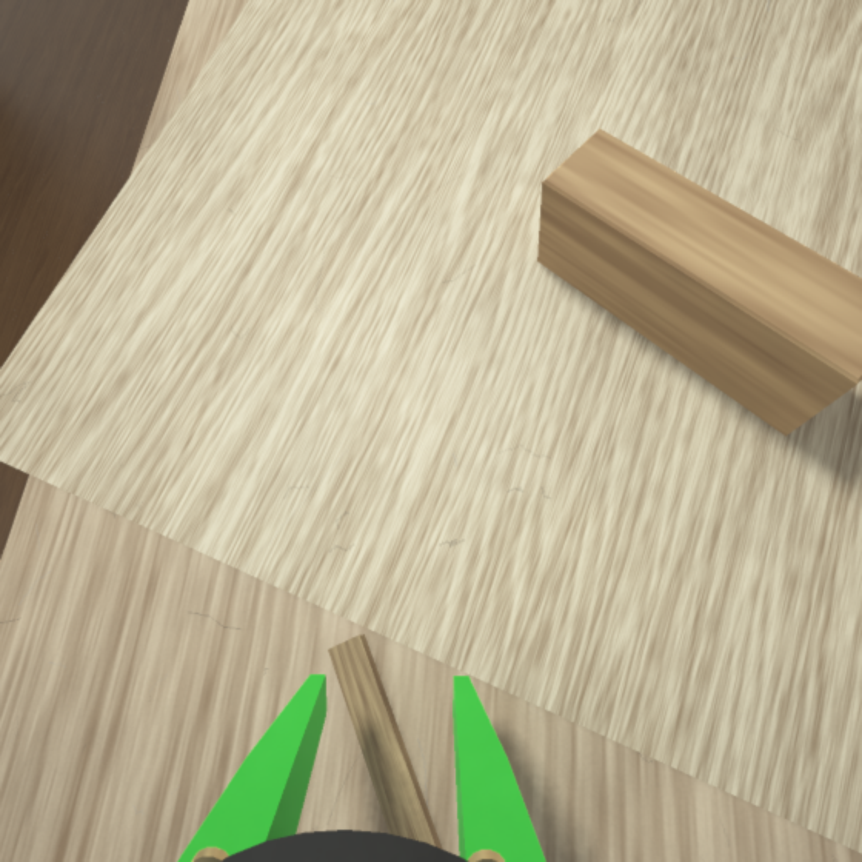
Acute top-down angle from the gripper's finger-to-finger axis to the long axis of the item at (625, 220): 45 deg
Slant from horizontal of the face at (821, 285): 0 deg
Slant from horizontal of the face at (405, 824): 0 deg
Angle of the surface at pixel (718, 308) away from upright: 0 deg
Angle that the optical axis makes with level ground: 69 deg
